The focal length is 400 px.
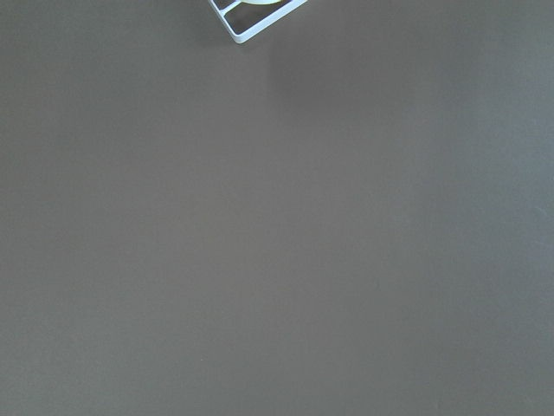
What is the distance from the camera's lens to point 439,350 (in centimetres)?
34.3

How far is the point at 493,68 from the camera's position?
34.6cm

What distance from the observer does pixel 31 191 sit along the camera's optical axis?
0.344 metres

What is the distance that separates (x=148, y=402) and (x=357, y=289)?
0.202 metres

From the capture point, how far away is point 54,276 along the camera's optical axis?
34.3cm

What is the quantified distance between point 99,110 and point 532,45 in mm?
378

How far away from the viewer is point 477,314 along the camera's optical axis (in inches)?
13.52

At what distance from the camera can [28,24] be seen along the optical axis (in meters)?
0.346

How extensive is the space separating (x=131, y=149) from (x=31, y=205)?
3.85 inches

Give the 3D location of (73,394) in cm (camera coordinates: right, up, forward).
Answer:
(-17.4, -15.7, 34.1)

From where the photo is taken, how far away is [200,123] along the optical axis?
34.5cm

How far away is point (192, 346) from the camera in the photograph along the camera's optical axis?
0.342m

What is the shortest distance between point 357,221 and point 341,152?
0.198 ft

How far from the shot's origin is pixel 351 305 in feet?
1.126

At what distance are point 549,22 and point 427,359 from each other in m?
0.310

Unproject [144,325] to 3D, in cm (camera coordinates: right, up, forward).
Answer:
(-11.3, -9.8, 34.2)

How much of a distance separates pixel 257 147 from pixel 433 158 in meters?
0.151

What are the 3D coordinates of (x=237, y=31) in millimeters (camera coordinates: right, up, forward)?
(-34, 151, 341)
